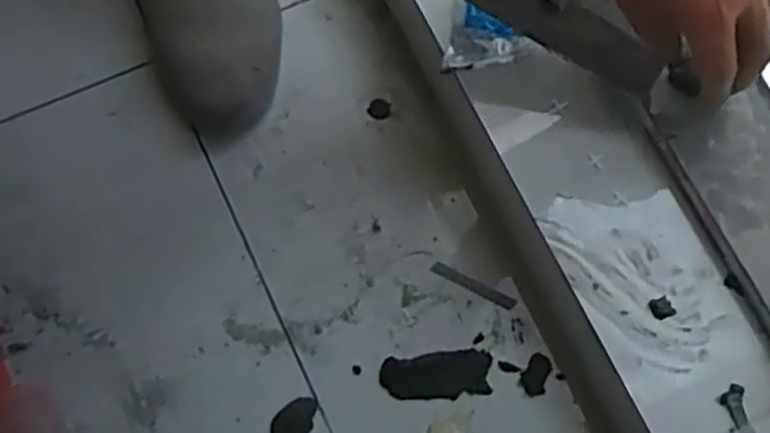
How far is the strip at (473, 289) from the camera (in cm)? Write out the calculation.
Edge pixels: (432, 265), (514, 306)
Actual size ≈ 7.3 cm
Size in pixels = sqrt((514 - 432)^2 + (306 - 265)^2) = 92 px
Focal length ≈ 790 px
Depth = focal length * actual size / size in pixels = 790 * 7.3 / 92 = 62.7 cm
